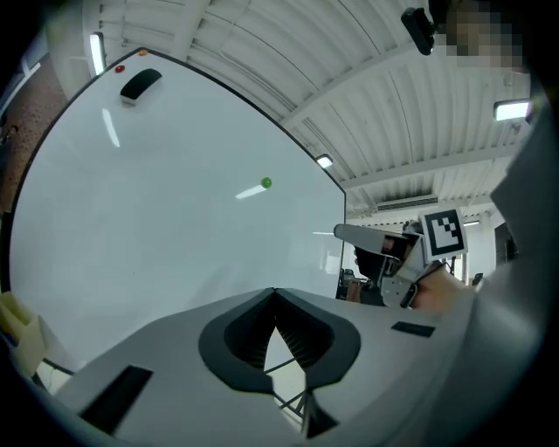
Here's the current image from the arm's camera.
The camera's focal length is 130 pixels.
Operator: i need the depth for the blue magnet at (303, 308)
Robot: I don't see the blue magnet anywhere in the frame.
Operator: Depth-wise, the spot at (287, 223) or the spot at (347, 253): which comes first?
Robot: The spot at (287, 223) is the nearer one.
Operator: what is distance of the magnet at (266, 182) to the camera
Robot: Close to 38.1 cm.
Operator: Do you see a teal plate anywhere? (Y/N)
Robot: N
